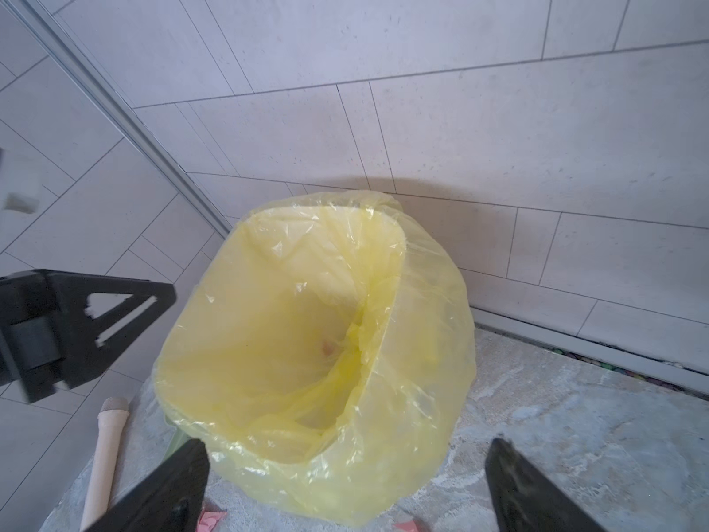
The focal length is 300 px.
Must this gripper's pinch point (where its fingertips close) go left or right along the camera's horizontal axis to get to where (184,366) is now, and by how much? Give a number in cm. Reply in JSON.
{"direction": "left", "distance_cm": 16.0}

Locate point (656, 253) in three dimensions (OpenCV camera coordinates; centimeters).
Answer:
(27.3, -1.0, 28.9)

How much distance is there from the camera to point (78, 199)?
53.0cm

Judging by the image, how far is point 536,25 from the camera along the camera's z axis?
209 millimetres

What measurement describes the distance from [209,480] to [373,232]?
0.46 meters

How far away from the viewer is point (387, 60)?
26.8cm

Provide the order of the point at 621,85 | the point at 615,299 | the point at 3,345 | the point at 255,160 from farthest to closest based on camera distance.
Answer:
1. the point at 255,160
2. the point at 615,299
3. the point at 621,85
4. the point at 3,345

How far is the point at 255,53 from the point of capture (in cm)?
32.3

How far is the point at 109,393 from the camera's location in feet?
2.01

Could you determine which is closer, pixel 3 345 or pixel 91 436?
pixel 3 345

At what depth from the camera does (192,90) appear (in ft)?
1.37

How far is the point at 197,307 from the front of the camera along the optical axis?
12.12 inches

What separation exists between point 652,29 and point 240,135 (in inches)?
16.85

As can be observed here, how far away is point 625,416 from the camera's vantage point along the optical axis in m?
0.35

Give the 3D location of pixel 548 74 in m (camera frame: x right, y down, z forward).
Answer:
(0.134, -0.124, 0.226)

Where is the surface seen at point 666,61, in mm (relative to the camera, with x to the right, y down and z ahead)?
(183, -112, 196)

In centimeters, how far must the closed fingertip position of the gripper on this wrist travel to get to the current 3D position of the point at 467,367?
18.2

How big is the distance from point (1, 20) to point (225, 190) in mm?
360

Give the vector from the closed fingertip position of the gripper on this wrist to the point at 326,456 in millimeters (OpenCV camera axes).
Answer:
(-11, 52, 84)

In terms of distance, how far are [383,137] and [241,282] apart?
0.22m

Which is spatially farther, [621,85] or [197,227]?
[197,227]

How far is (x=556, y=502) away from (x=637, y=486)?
390mm

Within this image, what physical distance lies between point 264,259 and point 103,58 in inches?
16.11

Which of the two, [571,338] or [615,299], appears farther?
[571,338]

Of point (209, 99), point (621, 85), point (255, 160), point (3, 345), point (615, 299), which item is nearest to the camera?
point (3, 345)

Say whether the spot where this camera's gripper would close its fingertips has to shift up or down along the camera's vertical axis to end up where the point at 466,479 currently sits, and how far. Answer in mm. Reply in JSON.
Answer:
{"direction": "down", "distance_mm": 189}

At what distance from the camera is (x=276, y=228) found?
347 millimetres
